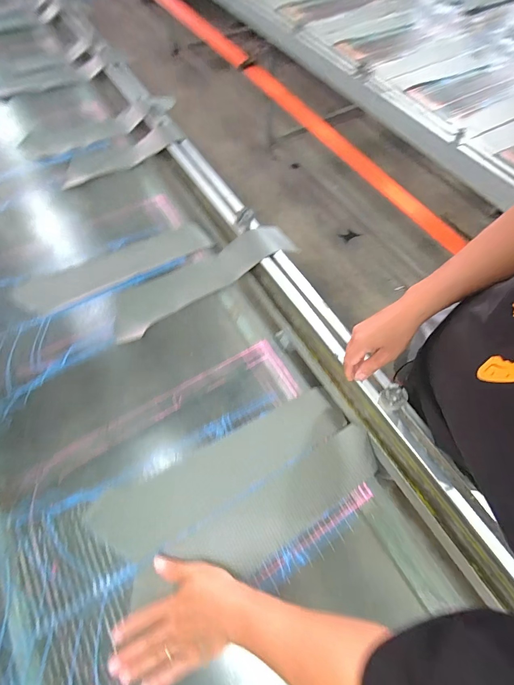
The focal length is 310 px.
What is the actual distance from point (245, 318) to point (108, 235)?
41.3 centimetres

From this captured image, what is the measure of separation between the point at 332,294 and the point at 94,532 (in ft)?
4.80

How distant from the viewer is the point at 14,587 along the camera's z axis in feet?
1.47

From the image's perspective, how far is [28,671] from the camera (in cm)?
40.8

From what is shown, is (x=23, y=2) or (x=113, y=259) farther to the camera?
(x=23, y=2)

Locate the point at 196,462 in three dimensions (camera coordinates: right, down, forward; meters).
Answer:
(-0.101, 0.200, 0.519)

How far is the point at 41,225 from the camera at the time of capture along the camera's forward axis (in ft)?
2.54

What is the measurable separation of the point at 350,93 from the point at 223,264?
0.94m

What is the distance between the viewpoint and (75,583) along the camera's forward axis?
450 mm

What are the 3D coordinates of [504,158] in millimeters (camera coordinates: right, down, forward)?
(750, -556, 942)

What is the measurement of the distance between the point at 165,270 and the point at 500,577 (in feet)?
2.58

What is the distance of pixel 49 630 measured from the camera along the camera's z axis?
1.402 ft

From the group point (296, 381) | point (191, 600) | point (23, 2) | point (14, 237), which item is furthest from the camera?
point (23, 2)

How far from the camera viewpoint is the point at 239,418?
1.825 feet

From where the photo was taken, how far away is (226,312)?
0.66 m

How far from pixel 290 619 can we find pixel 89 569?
0.31 m

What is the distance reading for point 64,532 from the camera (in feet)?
1.57

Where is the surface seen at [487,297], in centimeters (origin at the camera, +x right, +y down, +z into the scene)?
(26.2, -5.1, 35.3)

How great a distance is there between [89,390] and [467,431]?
1.889ft

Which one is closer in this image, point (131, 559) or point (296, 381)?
point (131, 559)

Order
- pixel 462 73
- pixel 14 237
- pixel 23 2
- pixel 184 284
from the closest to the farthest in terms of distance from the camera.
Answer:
pixel 184 284 < pixel 14 237 < pixel 462 73 < pixel 23 2

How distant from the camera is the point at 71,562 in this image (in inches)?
18.15

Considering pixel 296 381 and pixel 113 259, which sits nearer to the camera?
pixel 296 381
